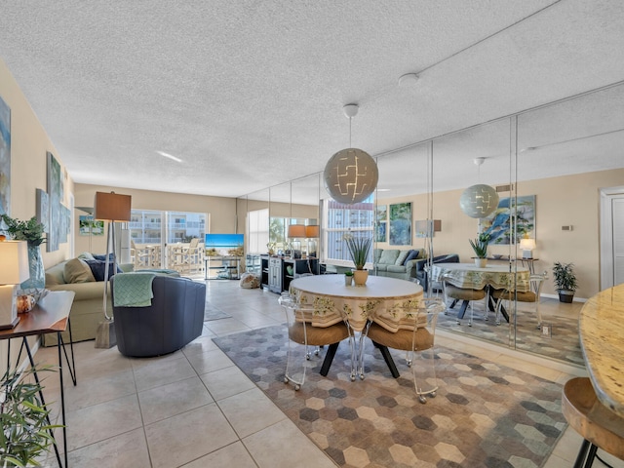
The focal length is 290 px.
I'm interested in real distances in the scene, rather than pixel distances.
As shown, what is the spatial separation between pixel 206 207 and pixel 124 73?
6.49m

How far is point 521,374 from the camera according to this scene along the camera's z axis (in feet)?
8.47

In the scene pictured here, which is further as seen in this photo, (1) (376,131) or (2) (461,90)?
(1) (376,131)

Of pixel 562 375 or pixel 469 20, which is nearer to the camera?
pixel 469 20

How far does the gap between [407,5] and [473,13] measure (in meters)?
0.40

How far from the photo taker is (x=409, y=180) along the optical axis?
5887 millimetres

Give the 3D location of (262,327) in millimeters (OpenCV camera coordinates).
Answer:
(-669, 1264, 3893)

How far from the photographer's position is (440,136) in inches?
143

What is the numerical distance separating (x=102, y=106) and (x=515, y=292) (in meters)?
4.62

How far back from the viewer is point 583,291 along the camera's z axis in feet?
16.2

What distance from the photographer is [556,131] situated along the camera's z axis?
10.9 ft

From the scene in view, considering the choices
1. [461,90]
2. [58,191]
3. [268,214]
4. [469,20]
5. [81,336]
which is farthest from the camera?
[268,214]

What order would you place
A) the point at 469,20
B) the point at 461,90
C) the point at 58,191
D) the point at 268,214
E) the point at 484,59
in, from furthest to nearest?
the point at 268,214 → the point at 58,191 → the point at 461,90 → the point at 484,59 → the point at 469,20

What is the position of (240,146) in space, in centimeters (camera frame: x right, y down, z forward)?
(-100, -122, 402)

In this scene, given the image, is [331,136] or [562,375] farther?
[331,136]

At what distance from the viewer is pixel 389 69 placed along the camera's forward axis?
216 centimetres

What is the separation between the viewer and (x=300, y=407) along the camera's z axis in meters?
2.08

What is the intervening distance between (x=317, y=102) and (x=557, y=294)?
5.41m

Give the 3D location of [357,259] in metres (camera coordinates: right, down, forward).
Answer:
(0.46, 0.26, 2.91)

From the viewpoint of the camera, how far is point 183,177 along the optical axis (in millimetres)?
5996

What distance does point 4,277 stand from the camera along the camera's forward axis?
1.37 m

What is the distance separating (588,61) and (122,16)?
3.12 m

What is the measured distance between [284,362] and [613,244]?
576 centimetres
